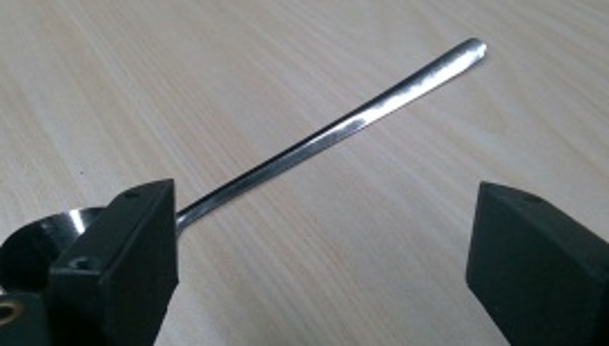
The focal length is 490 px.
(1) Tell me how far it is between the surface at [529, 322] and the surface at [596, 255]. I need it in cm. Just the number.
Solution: 1.8
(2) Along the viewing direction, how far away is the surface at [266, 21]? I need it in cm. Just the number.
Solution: 20.7
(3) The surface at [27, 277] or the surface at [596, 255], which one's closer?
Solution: surface at [596, 255]
